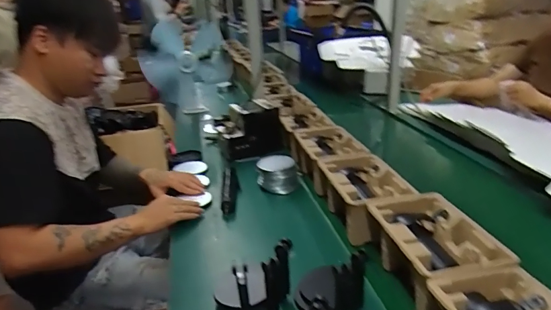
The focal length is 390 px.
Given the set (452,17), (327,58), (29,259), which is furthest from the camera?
(452,17)

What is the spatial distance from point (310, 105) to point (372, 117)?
2.004 feet

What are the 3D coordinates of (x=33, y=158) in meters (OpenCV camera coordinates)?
(-0.517, 0.009, 0.839)

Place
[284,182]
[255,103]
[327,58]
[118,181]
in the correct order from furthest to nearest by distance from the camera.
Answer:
[327,58]
[255,103]
[118,181]
[284,182]

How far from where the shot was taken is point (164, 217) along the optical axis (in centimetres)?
85.4

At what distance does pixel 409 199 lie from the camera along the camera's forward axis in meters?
0.741

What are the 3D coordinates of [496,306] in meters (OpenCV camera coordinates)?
(0.277, 0.190, 0.480)

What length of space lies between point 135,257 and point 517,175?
100.9 centimetres

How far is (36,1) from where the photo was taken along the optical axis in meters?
0.917

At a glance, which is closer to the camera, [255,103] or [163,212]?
[163,212]

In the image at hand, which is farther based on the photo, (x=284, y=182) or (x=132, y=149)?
(x=132, y=149)

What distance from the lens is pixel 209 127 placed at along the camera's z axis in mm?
1513

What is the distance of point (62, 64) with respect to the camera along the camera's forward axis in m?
0.894

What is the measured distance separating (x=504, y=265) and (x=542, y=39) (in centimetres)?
118.5

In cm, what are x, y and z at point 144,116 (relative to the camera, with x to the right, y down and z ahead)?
(-51.2, -14.9, 154.0)

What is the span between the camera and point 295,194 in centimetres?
98.2

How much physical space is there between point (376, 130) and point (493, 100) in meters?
0.498

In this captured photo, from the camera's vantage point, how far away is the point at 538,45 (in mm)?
1426

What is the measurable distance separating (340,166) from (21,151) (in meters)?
0.686

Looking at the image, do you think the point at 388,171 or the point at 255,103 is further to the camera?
the point at 255,103

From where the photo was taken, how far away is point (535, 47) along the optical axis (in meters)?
1.441

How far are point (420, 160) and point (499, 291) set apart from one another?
144.8 centimetres

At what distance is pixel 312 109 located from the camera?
50.95 inches
